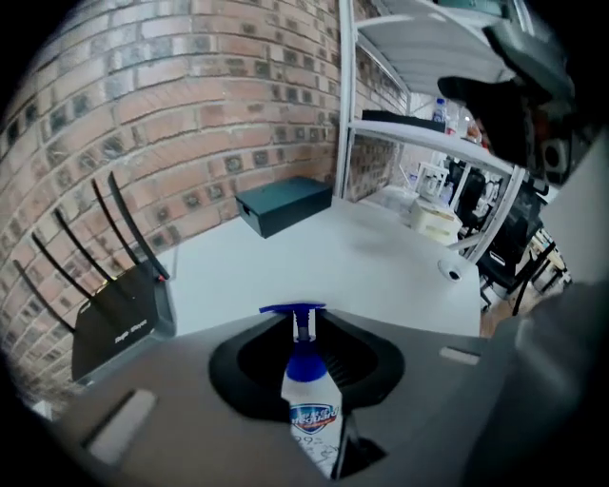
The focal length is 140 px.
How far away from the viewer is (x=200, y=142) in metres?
0.236

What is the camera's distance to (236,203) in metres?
0.370

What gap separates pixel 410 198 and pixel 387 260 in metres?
1.004

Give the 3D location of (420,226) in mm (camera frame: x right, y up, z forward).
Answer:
(459, 54, 492)

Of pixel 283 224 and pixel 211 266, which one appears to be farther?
pixel 283 224

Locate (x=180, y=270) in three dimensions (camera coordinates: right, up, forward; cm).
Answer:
(-25.8, -6.3, 23.6)

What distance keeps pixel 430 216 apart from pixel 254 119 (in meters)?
0.670

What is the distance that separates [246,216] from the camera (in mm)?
340

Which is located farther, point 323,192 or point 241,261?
point 323,192

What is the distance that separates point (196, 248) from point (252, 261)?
0.507ft

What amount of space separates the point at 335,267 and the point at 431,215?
495 millimetres

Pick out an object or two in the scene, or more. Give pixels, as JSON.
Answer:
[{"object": "bottle", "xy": [311, 409]}]

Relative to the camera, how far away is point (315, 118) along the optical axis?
40.3 cm

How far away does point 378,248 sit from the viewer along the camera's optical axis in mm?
298

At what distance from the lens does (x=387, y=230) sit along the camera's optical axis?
348mm

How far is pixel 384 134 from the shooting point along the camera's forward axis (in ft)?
1.431

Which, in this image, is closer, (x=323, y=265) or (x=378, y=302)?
(x=378, y=302)

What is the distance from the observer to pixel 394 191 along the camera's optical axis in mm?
1041
